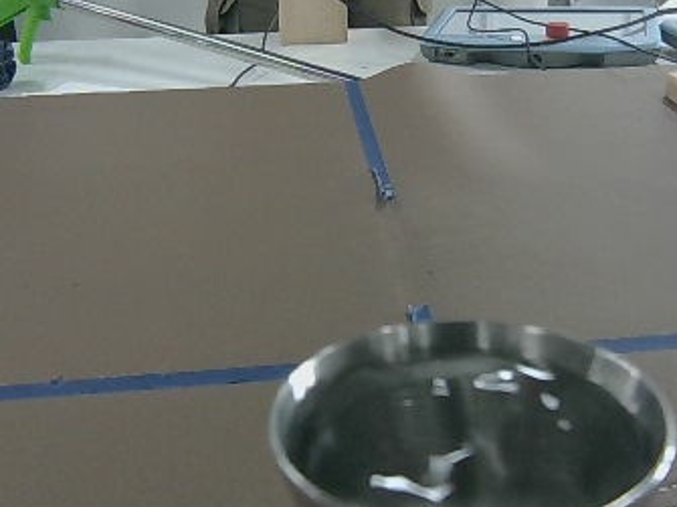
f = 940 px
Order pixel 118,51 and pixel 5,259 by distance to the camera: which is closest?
Pixel 5,259
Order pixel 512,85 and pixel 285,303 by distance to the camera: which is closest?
Pixel 285,303
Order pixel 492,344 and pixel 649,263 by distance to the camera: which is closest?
Pixel 492,344
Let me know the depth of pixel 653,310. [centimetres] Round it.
38cm
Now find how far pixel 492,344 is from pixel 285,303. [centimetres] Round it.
19cm
